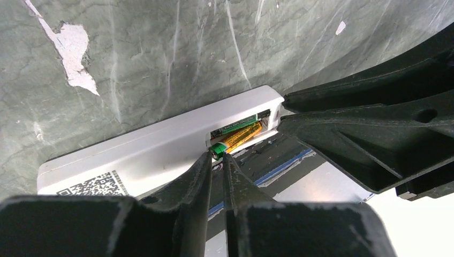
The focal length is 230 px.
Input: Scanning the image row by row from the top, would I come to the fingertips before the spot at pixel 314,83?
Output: No
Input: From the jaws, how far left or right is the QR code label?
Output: Left: 0.06 m
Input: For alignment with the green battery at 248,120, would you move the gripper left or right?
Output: Right
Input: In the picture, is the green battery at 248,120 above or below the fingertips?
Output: Above
